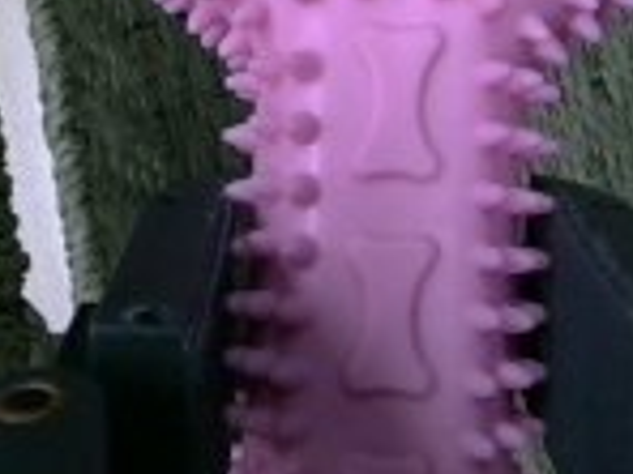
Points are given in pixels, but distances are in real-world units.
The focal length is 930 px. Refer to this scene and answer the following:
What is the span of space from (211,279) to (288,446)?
0.049 ft

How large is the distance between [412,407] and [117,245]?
0.11 metres

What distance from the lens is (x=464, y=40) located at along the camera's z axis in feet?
0.24

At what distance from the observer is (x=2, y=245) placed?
0.12 meters

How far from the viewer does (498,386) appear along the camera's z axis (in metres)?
0.08

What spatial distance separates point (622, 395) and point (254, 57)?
39 mm

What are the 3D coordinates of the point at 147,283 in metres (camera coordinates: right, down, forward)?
(-0.013, 0.004, 0.074)

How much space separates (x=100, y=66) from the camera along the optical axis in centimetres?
19.2

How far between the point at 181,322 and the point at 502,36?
3.4 centimetres

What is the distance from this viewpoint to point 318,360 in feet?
0.25

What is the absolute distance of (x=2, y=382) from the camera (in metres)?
0.07

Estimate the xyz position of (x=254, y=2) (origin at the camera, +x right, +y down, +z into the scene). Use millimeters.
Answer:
(-5, -19, 75)

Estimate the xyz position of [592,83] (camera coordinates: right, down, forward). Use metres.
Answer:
(0.065, -0.037, 0.221)

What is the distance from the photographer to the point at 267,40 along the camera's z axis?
0.07 m

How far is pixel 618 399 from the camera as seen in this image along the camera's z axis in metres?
0.07

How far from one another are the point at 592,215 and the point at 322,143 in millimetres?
28

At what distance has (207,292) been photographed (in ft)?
0.24

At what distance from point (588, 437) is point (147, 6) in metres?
0.19
